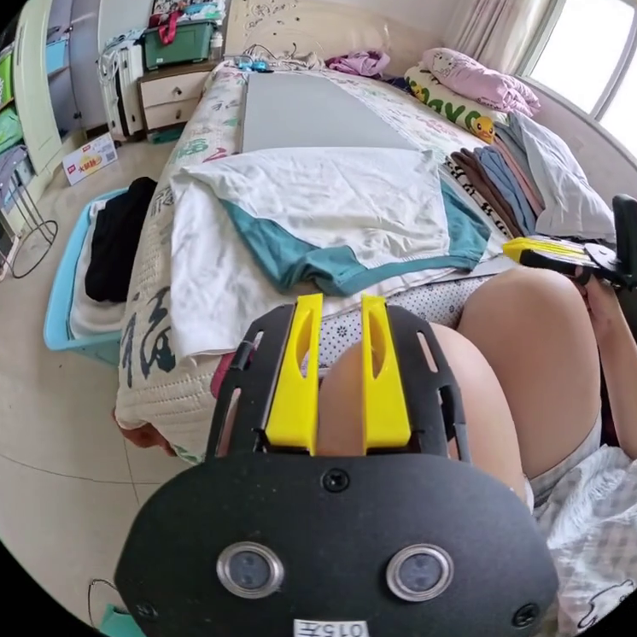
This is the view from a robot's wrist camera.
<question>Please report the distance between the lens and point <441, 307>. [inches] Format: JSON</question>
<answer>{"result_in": 11}</answer>
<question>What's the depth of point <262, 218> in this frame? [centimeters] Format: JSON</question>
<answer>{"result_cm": 30}</answer>
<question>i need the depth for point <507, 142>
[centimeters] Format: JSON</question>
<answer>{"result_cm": 42}</answer>
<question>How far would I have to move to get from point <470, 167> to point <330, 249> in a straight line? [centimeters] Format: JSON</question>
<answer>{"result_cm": 57}</answer>
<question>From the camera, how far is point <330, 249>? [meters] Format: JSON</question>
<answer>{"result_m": 0.28}</answer>
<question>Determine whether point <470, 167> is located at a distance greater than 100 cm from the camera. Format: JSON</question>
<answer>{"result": false}</answer>
